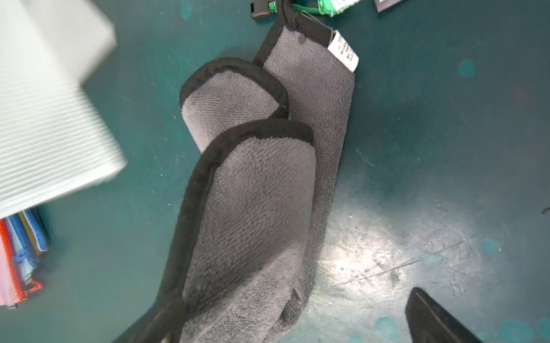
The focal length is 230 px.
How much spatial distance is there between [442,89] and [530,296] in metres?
0.132

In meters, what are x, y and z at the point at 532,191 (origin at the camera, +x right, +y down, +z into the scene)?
(0.154, 0.011, 0.130)

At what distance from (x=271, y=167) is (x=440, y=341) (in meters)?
0.086

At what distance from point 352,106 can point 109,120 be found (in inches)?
9.32

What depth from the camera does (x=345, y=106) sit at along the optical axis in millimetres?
153

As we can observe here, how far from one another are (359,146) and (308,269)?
0.093 meters

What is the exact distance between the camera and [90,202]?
0.266 m

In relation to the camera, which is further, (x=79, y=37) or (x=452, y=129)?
(x=79, y=37)

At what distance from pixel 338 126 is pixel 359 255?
90 mm

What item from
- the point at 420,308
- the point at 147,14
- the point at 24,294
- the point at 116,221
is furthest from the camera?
the point at 24,294

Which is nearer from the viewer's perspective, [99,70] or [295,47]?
[295,47]

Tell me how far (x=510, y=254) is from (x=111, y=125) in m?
0.342

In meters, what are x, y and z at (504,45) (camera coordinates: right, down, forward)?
(0.134, -0.068, 0.128)

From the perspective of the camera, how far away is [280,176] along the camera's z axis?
116 mm

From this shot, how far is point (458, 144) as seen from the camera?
0.140 m

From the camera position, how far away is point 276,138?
0.114 meters

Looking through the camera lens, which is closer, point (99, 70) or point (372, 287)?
point (372, 287)

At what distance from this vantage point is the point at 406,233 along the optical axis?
0.154 metres

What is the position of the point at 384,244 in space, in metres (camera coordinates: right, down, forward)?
(0.079, 0.049, 0.160)

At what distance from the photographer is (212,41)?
0.194m

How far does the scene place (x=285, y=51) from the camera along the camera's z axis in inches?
6.36

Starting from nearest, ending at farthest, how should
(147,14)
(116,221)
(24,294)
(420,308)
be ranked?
(420,308), (147,14), (116,221), (24,294)

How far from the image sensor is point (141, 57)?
0.221 m
